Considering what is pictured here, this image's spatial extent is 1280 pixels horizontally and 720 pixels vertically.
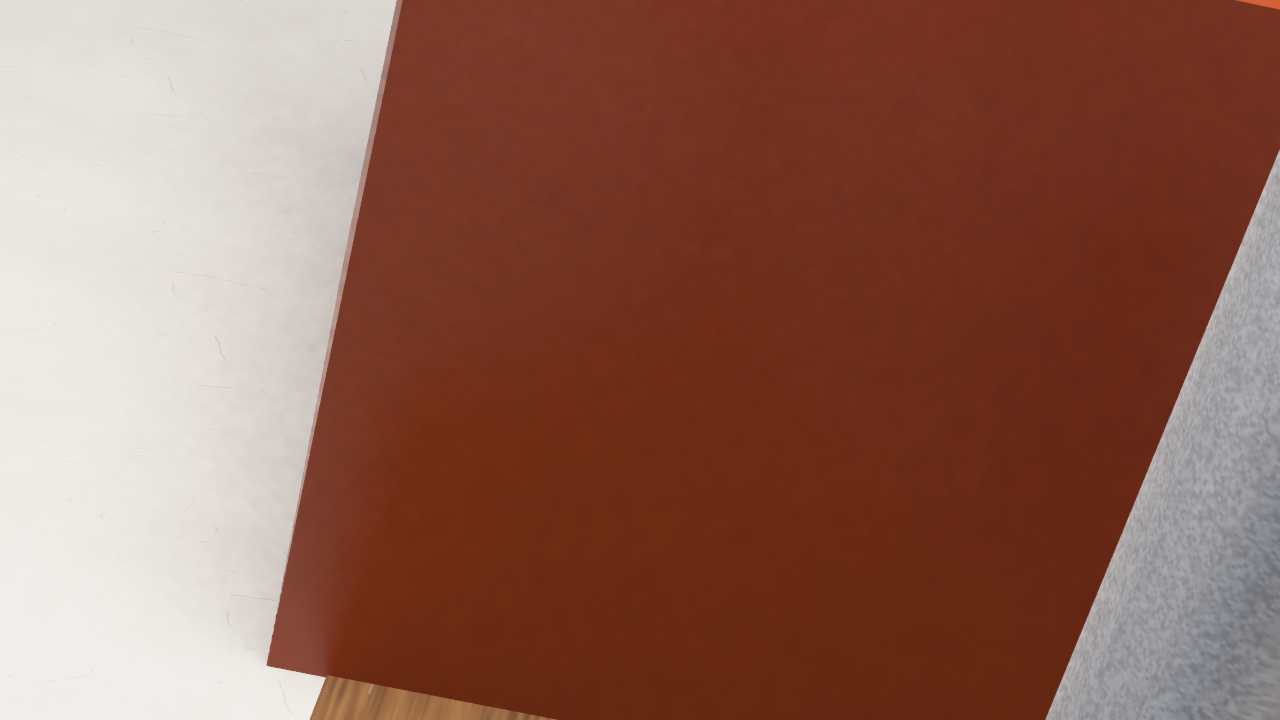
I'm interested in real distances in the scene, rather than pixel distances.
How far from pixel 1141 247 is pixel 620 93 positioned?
128 mm

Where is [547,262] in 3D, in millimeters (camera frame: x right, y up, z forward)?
(-22, 23, 949)

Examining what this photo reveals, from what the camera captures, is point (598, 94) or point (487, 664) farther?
point (487, 664)

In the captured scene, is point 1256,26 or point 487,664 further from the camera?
point 487,664

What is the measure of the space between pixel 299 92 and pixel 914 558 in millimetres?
415

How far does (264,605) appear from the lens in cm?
102.3

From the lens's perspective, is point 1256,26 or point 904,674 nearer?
point 1256,26

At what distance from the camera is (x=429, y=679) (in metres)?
0.998

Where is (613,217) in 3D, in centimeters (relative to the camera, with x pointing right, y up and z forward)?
(-0.6, 3.3, 94.4)

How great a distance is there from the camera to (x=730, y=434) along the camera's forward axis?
0.968 metres

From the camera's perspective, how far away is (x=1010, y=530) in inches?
38.52

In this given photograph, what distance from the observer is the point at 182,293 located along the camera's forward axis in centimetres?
117.5

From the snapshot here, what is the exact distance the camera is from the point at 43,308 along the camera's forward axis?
1147 mm

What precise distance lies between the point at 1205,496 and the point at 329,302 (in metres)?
0.656

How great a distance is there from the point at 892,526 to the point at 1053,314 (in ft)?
0.221

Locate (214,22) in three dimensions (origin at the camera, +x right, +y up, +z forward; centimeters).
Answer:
(-14.4, 11.4, 136.9)

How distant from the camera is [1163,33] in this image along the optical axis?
0.923 metres

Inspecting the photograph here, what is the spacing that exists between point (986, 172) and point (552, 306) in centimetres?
10.7

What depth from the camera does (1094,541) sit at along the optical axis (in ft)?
3.213

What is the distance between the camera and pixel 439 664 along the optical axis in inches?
39.21

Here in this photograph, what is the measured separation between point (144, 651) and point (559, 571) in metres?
0.104
